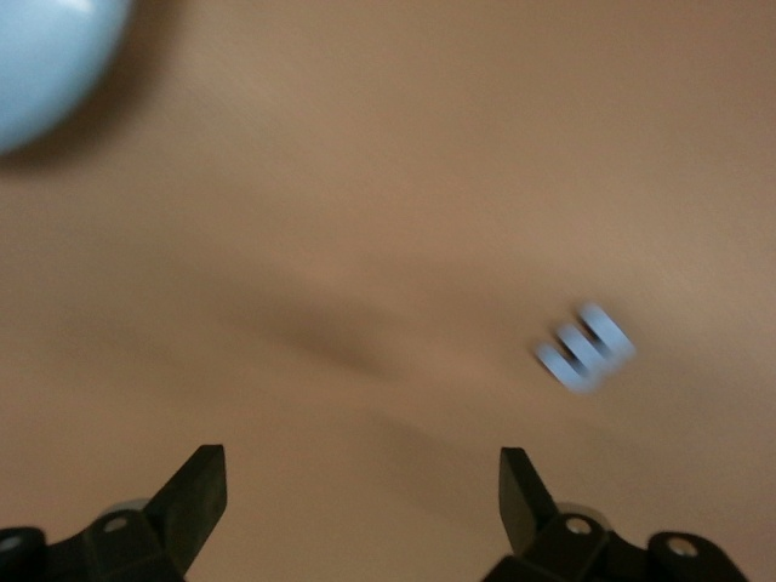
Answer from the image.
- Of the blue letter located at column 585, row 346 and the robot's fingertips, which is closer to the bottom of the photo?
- The robot's fingertips
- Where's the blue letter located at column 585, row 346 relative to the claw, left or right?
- Right
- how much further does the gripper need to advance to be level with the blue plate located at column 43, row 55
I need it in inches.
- Roughly 2.0 in
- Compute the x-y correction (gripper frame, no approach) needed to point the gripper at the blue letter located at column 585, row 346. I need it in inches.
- 4.0 in right, then 1.3 in up
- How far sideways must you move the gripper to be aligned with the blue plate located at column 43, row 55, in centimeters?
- 14.0 cm left
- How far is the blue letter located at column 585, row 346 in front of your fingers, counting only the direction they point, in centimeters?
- Roughly 5.8 cm
